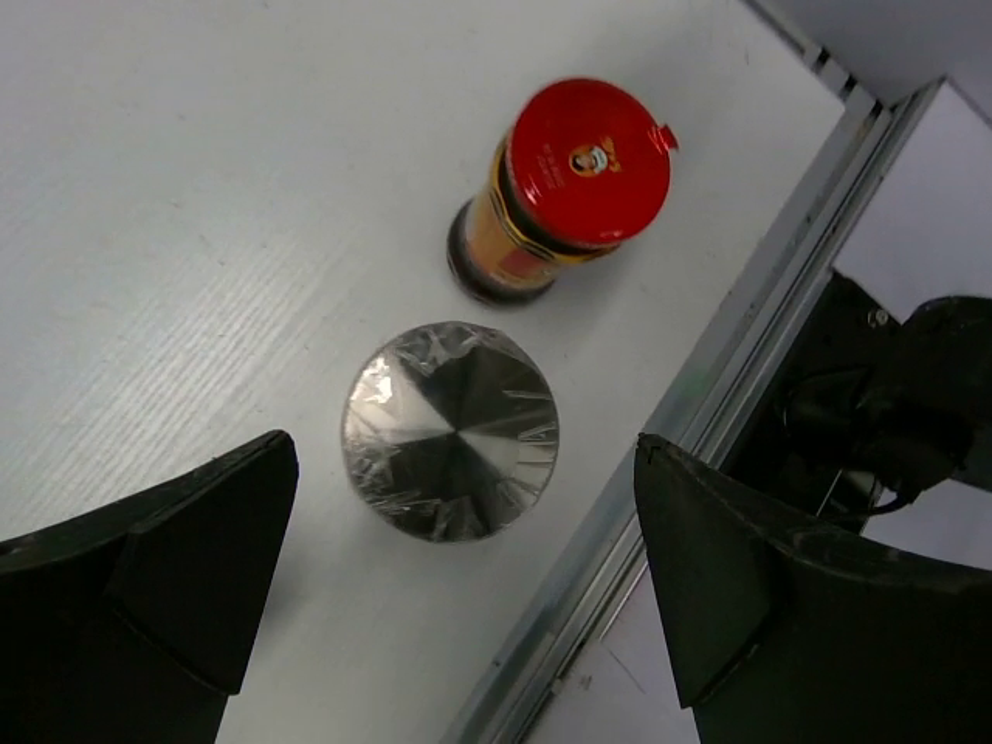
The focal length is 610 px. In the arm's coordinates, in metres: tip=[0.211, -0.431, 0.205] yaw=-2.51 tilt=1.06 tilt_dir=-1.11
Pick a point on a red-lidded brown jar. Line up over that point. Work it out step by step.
Red-lidded brown jar: at (580, 174)
Spot straight below the gripper: (439, 449)
Gap right in the image ~ 0.056 m
Gap up in the image ~ 0.102 m
Image right, in the arm's axes = (cos(yaw), sin(yaw)) = (cos(-2.51), sin(-2.51)) = (-0.807, -0.590)
Image up, in the arm's axes = (-sin(yaw), cos(yaw)) = (0.590, -0.807)
Move = gap right * image right + gap up * image up = 0.056 * (-0.807, -0.590) + 0.102 * (0.590, -0.807) = (0.015, -0.115) m
Goal = tip + move = (0.211, -0.431) + (0.015, -0.115) = (0.226, -0.546) m
Distance to move = sqrt(0.015**2 + (-0.115)**2) = 0.116 m
Lined up already (within 0.02 m)? 0.116 >= 0.02, so no
